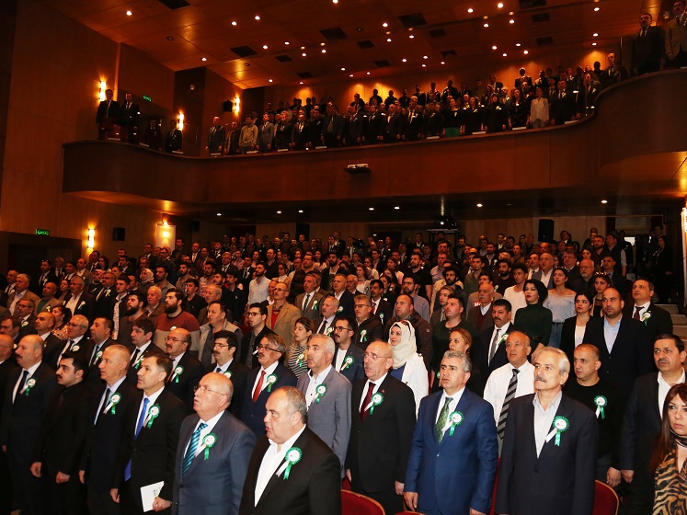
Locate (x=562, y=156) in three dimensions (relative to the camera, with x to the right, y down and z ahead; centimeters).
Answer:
(401, -184, 1080)

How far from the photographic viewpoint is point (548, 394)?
2979 mm

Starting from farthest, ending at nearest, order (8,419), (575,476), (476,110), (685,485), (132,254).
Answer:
(132,254)
(476,110)
(8,419)
(575,476)
(685,485)

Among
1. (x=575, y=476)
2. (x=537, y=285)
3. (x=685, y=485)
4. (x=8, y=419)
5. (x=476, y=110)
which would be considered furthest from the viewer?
(x=476, y=110)

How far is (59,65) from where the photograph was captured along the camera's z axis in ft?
44.2

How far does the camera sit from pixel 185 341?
4689mm

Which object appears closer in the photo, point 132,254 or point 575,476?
point 575,476

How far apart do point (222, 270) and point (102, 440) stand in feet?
19.2

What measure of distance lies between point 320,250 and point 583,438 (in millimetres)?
9003

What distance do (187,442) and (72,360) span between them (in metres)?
1.73

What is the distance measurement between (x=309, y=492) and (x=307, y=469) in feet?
0.30

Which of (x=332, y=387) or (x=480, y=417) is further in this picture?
(x=332, y=387)

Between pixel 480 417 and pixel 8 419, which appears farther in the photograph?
pixel 8 419

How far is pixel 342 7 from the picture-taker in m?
13.2

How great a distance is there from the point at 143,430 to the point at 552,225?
11042 mm

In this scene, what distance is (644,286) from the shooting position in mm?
5052

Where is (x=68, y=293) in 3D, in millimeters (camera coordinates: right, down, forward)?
(-4127, 545, 9025)

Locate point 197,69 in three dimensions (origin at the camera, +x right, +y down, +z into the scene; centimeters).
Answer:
(-411, -529, 1682)

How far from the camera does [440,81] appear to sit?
56.8ft

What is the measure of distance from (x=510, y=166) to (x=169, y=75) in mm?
9944

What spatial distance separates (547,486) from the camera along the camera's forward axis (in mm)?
2813

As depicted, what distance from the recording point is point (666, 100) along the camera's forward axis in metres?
7.39

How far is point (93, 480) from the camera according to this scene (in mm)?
3881
